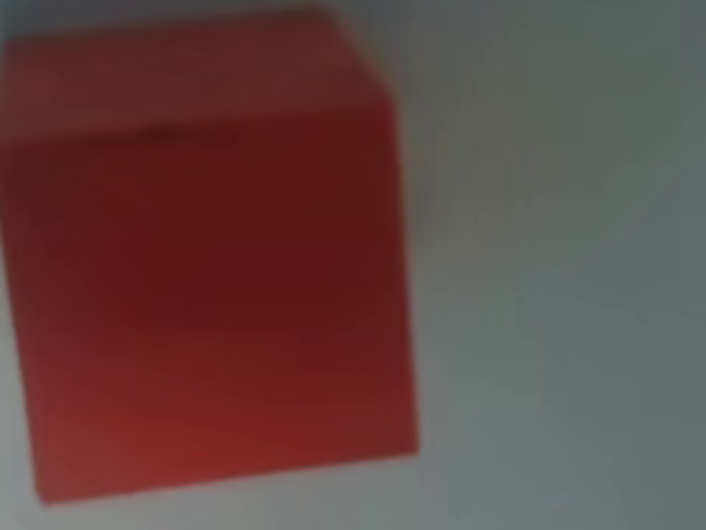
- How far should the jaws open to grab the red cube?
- 4.0 centimetres.
